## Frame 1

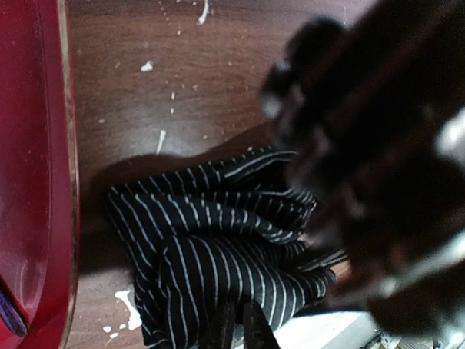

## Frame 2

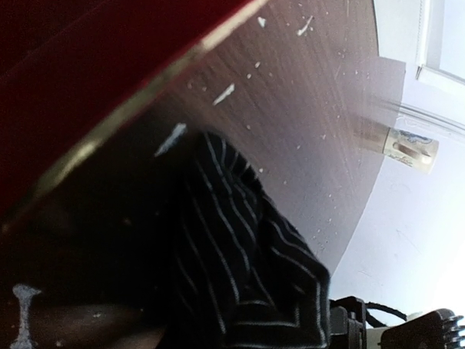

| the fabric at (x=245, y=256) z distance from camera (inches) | 2.7 |
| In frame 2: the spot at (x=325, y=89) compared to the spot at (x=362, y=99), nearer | spot at (x=325, y=89) |
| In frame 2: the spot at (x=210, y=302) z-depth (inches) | 2.5 |
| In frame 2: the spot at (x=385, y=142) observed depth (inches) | 22.4 |
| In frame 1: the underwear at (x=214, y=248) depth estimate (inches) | 3.7 |
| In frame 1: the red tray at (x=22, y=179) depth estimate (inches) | 2.7 |
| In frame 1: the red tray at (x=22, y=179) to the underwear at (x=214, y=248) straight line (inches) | 3.0 |
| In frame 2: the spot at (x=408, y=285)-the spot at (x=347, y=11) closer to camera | spot at (x=347, y=11) |
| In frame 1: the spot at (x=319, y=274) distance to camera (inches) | 4.2 |
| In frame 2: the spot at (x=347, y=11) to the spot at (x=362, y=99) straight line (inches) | 4.4 |
